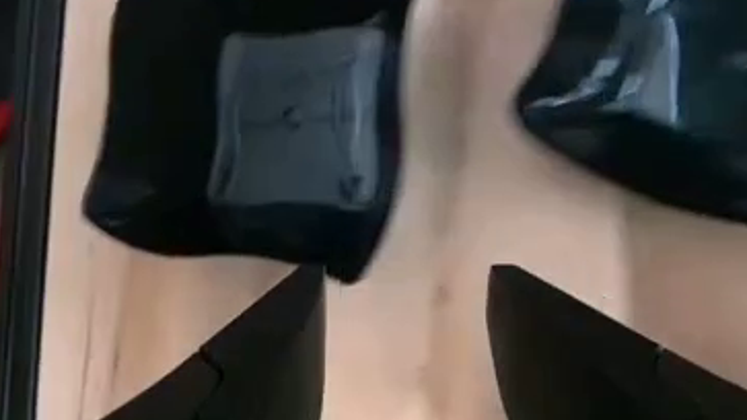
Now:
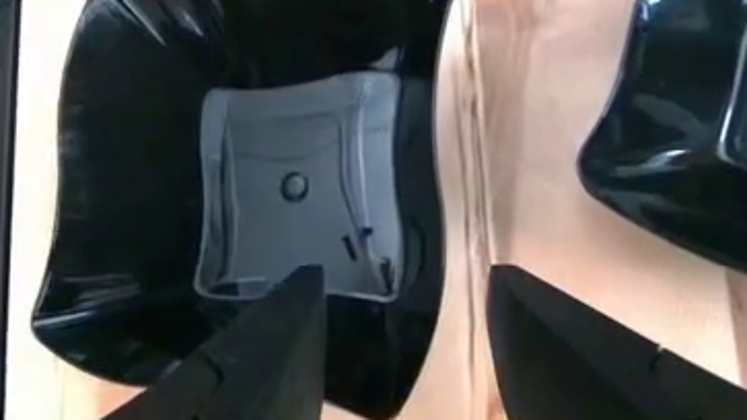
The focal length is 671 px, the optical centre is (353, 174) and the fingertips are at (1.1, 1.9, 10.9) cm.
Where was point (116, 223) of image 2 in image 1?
[150, 137]
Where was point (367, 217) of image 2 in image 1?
[350, 144]
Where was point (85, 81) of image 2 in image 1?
[132, 19]
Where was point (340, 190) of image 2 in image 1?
[329, 122]
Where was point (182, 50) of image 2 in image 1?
[209, 1]
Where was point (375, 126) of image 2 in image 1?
[362, 71]
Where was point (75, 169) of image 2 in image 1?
[120, 93]
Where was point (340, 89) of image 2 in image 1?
[335, 39]
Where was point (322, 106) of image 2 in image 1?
[319, 52]
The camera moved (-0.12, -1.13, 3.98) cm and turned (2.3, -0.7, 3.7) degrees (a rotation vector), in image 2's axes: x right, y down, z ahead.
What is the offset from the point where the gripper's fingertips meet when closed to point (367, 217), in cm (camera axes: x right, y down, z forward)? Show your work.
Same point in image 1: (350, 144)
Lens distortion: small
With the camera's turn undone = (350, 144) rotated by (-2.3, 0.7, -3.7) degrees = (357, 171)
Shift in y = 171 − 217 = -46 px
Pixels from centre = 171 − 174 = -3 px
Depth = (focal length × move down − pixels from centre × move ahead) / shift = (671 × (-1.13) − (-3) × 3.98) / (-46) = (-758.23 − (-11.94)) / (-46) = -746.29 / (-46) = 16.2 cm
Right of the camera = (x − centre x) × depth / focal length = (367 − 353) × 16.2 / 671 = 0.3 cm
Down from the camera = (y − centre y) × depth / focal length = (217 − 174) × 16.2 / 671 = 1.0 cm
From the fingertips = (right, down, depth) − fingertips = (0.3, 1.0, 16.2) − (1.1, 1.9, 10.9) = (-0.8, -0.9, 5.3) cm
Between the fingers? no
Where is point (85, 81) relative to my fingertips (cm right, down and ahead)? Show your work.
Same point in image 1: (132, 19)
Lens distortion: small
With the camera's turn undone = (132, 19) rotated by (-2.3, 0.7, -3.7) degrees = (134, 62)
Shift in x = 134 − 85 = 49 px
Pixels from centre = 134 − 353 = -219 px
Depth = (focal length × move right − pixels from centre × move ahead) / shift = (671 × (-0.12) − (-219) × 3.98) / 49 = (-80.52 − (-871.62)) / 49 = 791.1 / 49 = 16.1 cm
Right of the camera = (x − centre x) × depth / focal length = (85 − 353) × 16.1 / 671 = -6.4 cm
Down from the camera = (y − centre y) × depth / focal length = (81 − 174) × 16.1 / 671 = -2.2 cm
From the fingertips = (right, down, depth) − fingertips = (-6.4, -2.2, 16.1) − (1.1, 1.9, 10.9) = (-7.5, -4.1, 5.2) cm
Between the fingers? no
